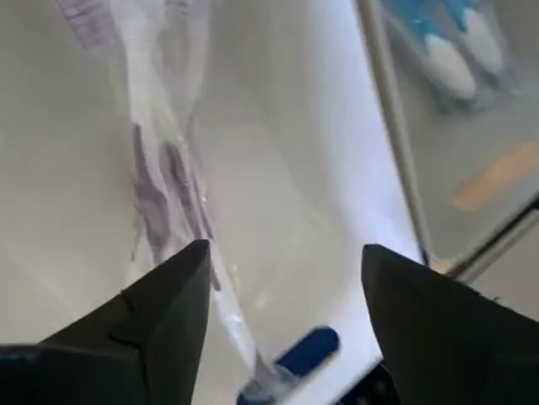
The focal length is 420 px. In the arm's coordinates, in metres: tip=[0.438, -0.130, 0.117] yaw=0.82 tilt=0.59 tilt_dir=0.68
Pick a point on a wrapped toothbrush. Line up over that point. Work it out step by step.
Wrapped toothbrush: pixel (171, 171)
Where the gripper would land: (156, 158)
Gap right in the image ≈ 0.006 m
Gap up in the image ≈ -0.007 m
Image right, in the arm's axes = (cos(yaw), sin(yaw)) = (cos(0.82), sin(0.82)) = (0.682, 0.731)
Image up, in the arm's axes = (-sin(yaw), cos(yaw)) = (-0.731, 0.682)
Move = gap right * image right + gap up * image up = 0.006 * (0.682, 0.731) + (-0.007) * (-0.731, 0.682) = (0.009, 0.000) m
Target = tip + move = (0.438, -0.130) + (0.009, 0.000) = (0.447, -0.130) m
Length of the move = sqrt(0.009^2 + 0.000^2) = 0.009 m
Lined up before moving (within 0.02 m)? 0.009 < 0.02, so yes
